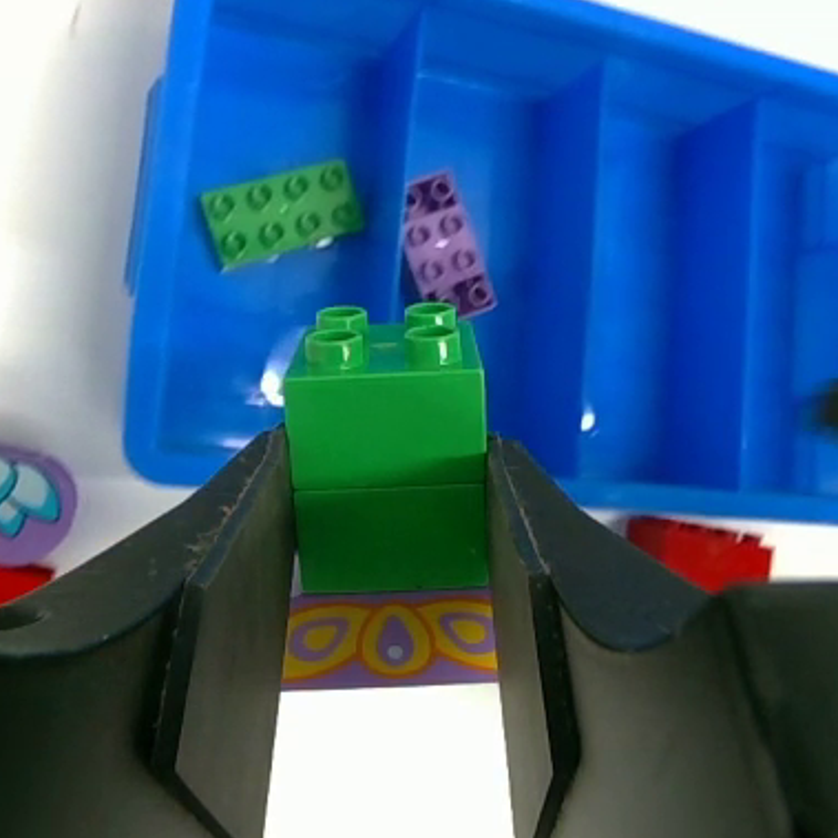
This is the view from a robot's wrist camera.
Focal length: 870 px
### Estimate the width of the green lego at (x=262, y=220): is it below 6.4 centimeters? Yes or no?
yes

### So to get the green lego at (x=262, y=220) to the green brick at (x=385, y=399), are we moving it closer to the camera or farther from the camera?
closer

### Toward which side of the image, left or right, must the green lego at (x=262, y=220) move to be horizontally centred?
right

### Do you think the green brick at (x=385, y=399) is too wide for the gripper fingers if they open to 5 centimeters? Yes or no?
no

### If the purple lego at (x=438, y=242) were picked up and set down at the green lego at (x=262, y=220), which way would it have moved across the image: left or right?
left

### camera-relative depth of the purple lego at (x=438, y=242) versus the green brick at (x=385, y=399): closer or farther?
farther

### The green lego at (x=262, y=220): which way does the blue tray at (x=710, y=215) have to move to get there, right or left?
left

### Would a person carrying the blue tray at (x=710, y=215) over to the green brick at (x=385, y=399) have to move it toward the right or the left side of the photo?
left

